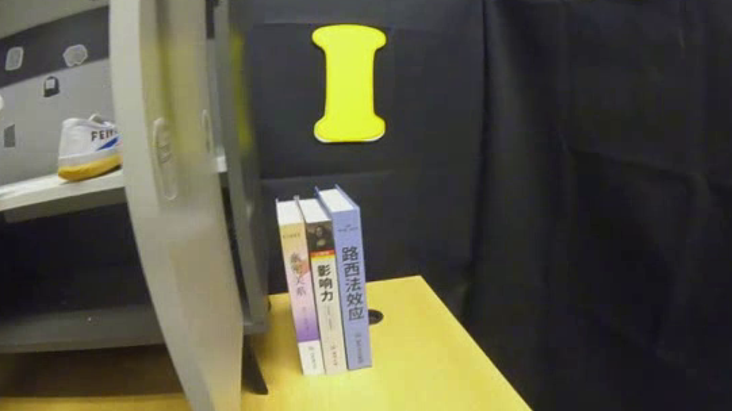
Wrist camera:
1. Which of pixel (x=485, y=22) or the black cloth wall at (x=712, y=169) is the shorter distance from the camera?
That would be the black cloth wall at (x=712, y=169).
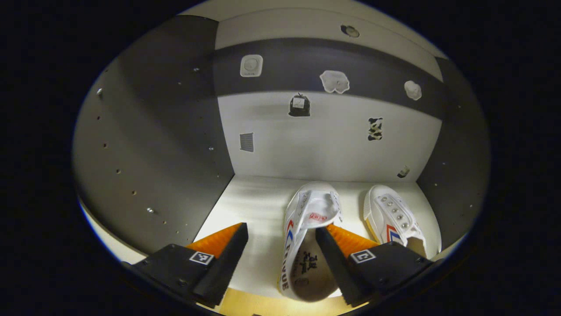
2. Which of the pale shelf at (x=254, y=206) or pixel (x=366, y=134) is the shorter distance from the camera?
That would be pixel (x=366, y=134).
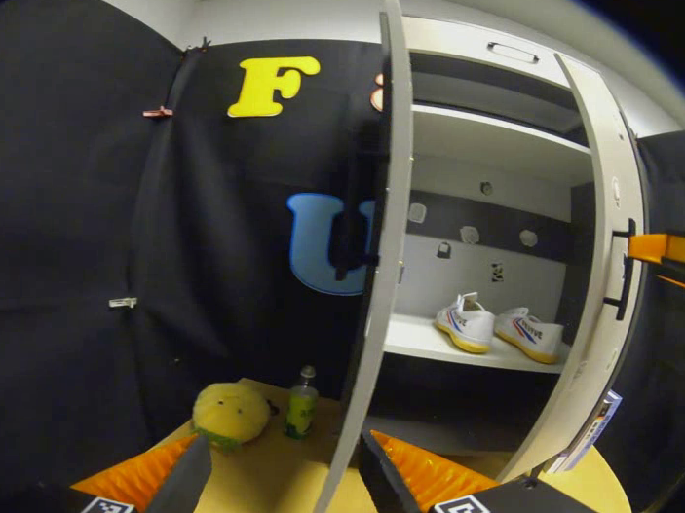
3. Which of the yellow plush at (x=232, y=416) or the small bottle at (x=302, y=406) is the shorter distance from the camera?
That would be the yellow plush.
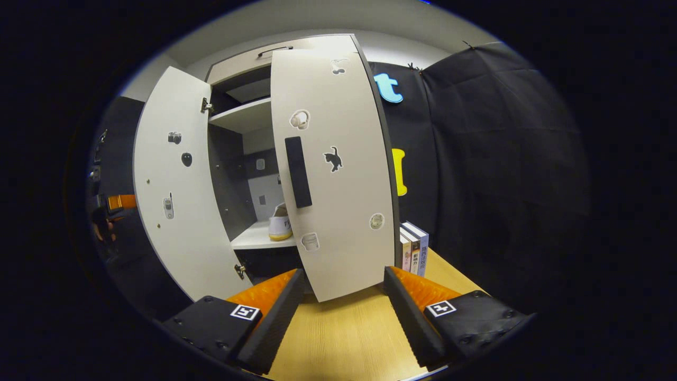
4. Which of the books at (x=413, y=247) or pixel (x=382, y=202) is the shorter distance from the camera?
That would be pixel (x=382, y=202).
